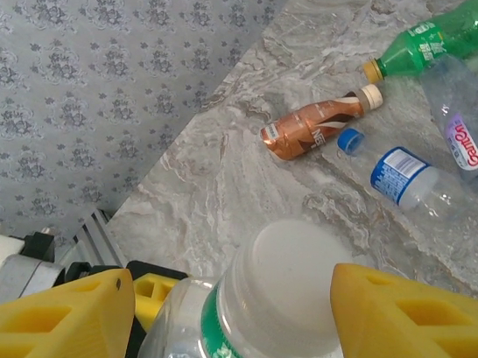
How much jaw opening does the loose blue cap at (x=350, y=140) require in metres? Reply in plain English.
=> Around 0.027 meters across.
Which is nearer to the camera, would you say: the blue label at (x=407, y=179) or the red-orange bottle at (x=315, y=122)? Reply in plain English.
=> The blue label, I think.
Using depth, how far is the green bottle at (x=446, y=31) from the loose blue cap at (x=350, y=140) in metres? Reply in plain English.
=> Roughly 0.169 meters.
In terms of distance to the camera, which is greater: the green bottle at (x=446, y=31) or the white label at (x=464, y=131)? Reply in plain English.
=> It would be the green bottle.
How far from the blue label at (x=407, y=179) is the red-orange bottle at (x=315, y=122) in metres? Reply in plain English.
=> Best guess: 0.138 meters.
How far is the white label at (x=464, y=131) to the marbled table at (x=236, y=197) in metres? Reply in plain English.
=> Somewhere around 0.304 meters.
